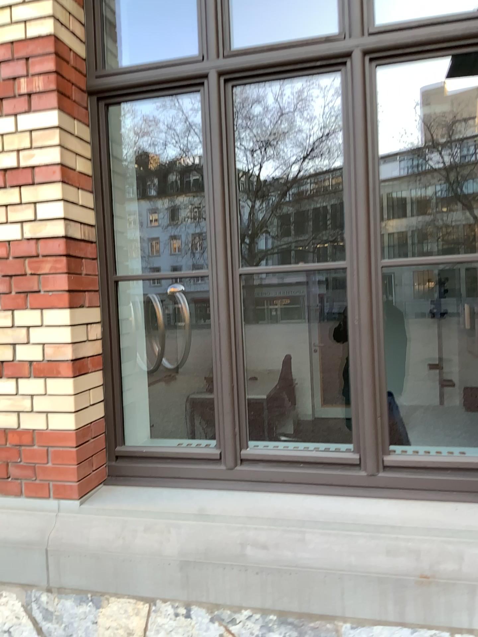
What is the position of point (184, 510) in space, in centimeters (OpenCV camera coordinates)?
(-21, 76, 202)

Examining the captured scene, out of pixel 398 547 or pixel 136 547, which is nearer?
pixel 398 547

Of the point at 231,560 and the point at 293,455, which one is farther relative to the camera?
the point at 293,455

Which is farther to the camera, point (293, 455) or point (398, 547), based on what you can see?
point (293, 455)

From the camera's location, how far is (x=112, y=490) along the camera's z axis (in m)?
2.21

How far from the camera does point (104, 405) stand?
2.30 m

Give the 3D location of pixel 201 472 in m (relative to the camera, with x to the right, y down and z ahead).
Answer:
(-0.15, 0.68, 2.22)

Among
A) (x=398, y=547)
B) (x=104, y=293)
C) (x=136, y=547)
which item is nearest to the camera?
(x=398, y=547)

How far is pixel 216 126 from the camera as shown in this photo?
214 centimetres

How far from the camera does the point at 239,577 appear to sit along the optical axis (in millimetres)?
1852

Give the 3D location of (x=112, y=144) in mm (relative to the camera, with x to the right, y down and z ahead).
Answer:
(-597, -794, 2504)

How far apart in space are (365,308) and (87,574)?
1461mm

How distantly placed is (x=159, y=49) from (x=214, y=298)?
2820 mm

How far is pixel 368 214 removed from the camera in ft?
6.62

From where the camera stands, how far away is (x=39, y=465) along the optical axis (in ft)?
7.05

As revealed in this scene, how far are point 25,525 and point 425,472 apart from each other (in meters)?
1.59

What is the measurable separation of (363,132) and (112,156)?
1188 mm

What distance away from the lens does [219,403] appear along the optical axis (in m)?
2.19

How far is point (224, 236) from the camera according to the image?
2.16 m

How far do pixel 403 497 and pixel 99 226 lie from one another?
1653mm

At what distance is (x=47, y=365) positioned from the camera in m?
2.11

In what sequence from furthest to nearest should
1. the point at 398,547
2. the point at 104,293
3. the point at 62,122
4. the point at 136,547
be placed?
the point at 104,293 → the point at 62,122 → the point at 136,547 → the point at 398,547

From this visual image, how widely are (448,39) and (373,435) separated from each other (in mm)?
1502
